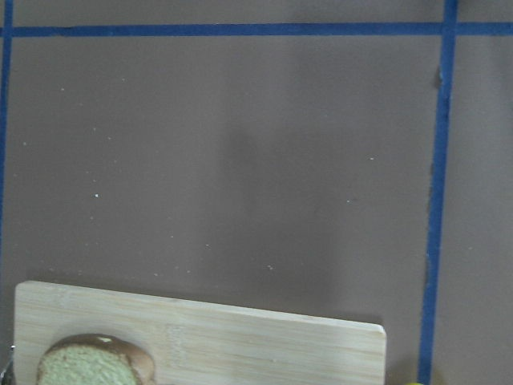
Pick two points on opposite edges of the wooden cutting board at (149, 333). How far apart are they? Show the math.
Physical span: about 33.8 cm
Edges: (14, 333), (384, 333)
Apparent span = 384 - 14 = 370 px
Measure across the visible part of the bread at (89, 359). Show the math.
Physical span: about 10.0 cm
Edges: (41, 359), (151, 359)
Apparent span = 151 - 41 = 110 px
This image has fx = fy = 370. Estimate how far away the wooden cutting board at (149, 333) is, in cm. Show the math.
Depth = focal length * physical span / apparent span = 370 * 33.8 / 370 = 33.8 cm
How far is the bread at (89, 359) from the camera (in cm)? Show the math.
Depth = focal length * physical span / apparent span = 370 * 10.0 / 110 = 33.6 cm
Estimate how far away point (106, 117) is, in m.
0.346
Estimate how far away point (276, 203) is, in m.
0.318
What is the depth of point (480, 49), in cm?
28.5
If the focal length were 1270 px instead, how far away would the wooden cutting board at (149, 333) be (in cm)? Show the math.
Depth = focal length * physical span / apparent span = 1270 * 33.8 / 370 = 116.0 cm
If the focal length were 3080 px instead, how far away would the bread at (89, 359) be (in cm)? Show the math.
Depth = focal length * physical span / apparent span = 3080 * 10.0 / 110 = 280.0 cm
